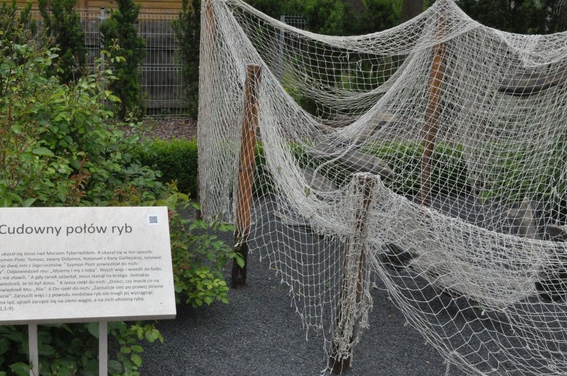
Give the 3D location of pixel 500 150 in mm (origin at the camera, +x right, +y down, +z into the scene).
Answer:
(1649, -285, 5778)

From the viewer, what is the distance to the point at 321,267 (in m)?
4.81

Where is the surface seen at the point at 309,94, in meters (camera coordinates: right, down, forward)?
(0.23, -0.82, 6.63)

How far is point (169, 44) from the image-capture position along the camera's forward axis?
34.8 ft

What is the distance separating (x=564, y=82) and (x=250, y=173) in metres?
2.29

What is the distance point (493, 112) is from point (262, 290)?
2.36 metres

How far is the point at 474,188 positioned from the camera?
19.1ft

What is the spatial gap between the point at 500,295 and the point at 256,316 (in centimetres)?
128

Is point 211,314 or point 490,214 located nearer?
point 211,314

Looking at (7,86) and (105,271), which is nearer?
(105,271)

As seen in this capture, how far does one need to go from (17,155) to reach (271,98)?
7.81 feet

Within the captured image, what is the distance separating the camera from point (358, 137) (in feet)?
18.6

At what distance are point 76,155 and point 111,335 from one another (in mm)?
996

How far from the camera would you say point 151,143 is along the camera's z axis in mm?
5107

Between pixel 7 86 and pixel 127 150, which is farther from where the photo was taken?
pixel 127 150

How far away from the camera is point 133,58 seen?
9402mm

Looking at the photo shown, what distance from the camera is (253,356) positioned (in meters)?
3.62

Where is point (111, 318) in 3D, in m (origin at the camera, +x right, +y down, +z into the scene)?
(-0.53, 0.40, 2.32)

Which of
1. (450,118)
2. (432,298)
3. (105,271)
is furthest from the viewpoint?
(450,118)

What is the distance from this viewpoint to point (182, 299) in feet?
13.4

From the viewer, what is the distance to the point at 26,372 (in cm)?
242

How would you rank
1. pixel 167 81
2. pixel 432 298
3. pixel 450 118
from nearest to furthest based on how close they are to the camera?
1. pixel 432 298
2. pixel 450 118
3. pixel 167 81

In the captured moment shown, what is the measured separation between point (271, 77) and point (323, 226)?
1668mm
